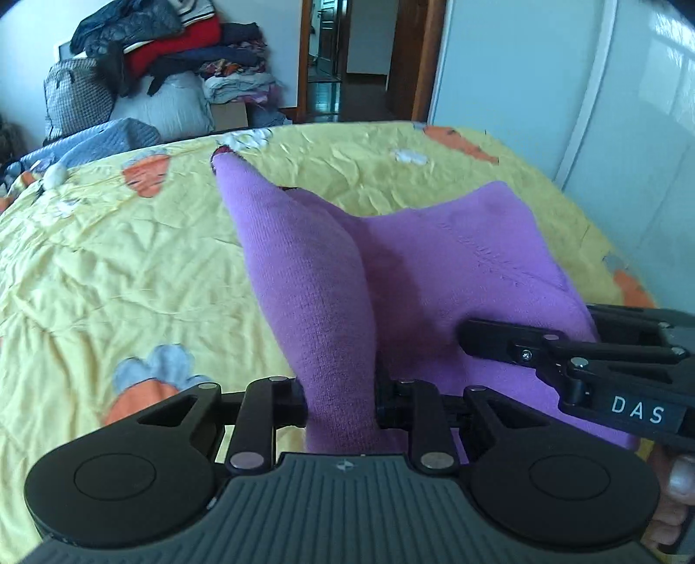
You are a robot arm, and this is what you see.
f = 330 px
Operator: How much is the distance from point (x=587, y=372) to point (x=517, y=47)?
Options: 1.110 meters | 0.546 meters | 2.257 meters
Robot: 1.110 meters
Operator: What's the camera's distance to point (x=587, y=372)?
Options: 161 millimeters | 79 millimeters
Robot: 79 millimeters
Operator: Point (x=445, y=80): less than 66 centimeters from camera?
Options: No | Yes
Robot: No
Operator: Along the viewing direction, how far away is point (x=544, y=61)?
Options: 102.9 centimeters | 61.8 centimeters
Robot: 61.8 centimeters
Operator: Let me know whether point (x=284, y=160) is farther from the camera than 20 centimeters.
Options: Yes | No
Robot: Yes
